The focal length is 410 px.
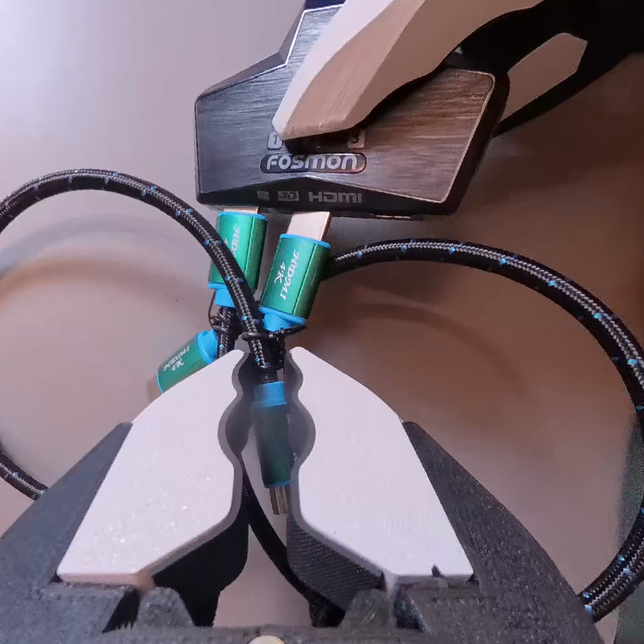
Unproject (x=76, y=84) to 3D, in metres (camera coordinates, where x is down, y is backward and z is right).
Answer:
(-0.096, -0.172, -0.102)

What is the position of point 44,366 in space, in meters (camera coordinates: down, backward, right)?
(0.019, -0.158, -0.119)

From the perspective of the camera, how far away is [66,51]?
0.17 m

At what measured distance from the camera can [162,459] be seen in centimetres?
7.7

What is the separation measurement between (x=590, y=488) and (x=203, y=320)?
223mm

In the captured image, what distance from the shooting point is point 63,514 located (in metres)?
0.06

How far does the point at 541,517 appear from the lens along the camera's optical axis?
8.73 inches

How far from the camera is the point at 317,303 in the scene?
19.5 centimetres

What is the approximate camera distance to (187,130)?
7.23 inches

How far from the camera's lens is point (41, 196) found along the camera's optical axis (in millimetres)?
149

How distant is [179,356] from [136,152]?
0.303 ft

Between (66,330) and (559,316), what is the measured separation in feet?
0.78

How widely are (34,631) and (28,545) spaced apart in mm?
15

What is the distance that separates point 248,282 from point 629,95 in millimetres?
229

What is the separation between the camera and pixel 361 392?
0.347ft

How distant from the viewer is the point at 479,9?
0.12 m

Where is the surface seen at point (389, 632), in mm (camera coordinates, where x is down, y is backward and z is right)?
(40, -49, 9)
